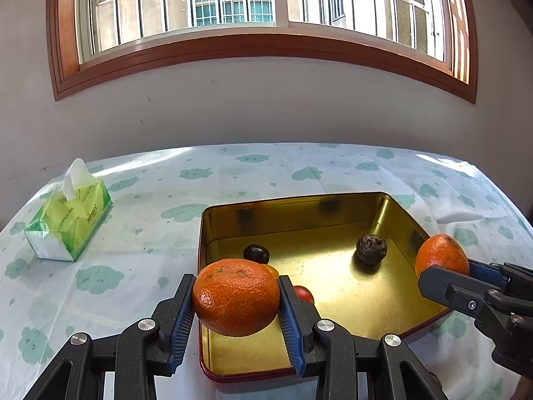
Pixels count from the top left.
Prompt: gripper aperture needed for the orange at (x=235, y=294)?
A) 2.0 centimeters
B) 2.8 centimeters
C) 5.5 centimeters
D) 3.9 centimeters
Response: D)

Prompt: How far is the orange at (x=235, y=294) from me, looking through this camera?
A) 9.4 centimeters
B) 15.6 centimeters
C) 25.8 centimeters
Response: A)

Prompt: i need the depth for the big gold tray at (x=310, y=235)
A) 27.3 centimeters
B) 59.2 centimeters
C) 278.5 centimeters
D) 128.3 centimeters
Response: A)

